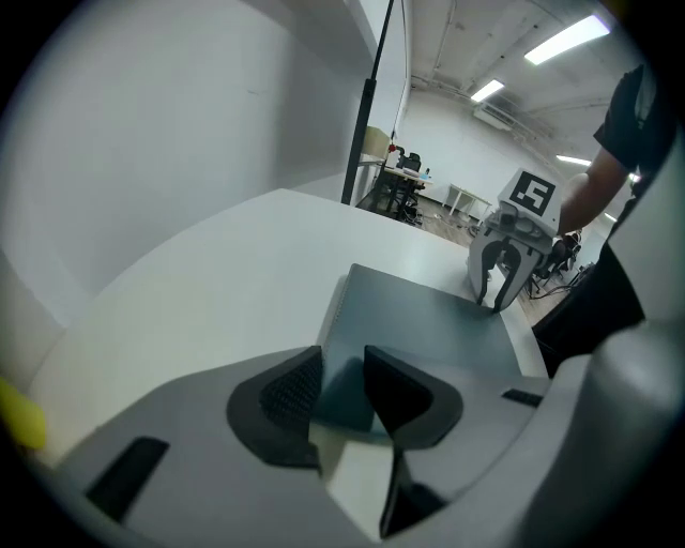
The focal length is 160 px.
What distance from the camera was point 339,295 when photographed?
6.33 inches

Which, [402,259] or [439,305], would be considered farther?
[402,259]

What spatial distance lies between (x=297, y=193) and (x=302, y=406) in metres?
0.421

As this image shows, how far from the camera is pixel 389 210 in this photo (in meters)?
2.594

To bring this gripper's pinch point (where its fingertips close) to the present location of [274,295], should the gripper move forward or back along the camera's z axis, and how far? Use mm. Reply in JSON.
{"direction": "forward", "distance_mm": 37}

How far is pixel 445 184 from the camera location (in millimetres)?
3856

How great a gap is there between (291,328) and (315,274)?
0.224 ft

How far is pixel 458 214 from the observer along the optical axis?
390.2cm

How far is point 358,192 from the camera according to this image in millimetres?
2190

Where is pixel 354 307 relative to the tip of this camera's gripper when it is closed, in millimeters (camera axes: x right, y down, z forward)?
(2, -21, 21)

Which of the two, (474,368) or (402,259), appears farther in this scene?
(402,259)

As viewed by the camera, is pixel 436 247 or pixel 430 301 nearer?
pixel 430 301

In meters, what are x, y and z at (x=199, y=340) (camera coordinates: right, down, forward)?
(-0.114, 0.058, 0.097)

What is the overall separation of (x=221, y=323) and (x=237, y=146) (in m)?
0.522

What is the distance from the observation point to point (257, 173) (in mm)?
489

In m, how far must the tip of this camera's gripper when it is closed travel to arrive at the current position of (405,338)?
0.044

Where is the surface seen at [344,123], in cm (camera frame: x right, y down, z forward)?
(1.0, -105.1, 92.8)

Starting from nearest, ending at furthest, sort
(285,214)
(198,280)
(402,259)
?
(198,280) → (402,259) → (285,214)

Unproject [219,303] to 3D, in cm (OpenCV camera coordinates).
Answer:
(-11.4, 3.2, 12.7)

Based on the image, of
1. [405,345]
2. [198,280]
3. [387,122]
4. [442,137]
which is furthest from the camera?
[442,137]

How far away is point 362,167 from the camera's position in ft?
6.237

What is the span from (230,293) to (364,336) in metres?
0.130

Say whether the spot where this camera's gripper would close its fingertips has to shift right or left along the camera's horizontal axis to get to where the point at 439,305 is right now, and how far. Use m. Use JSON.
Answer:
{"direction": "right", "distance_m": 0.087}

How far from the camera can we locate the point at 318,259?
7.85 inches

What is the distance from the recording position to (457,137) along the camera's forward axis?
9.869ft

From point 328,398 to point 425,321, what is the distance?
101mm

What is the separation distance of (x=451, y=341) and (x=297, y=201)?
36.2 centimetres
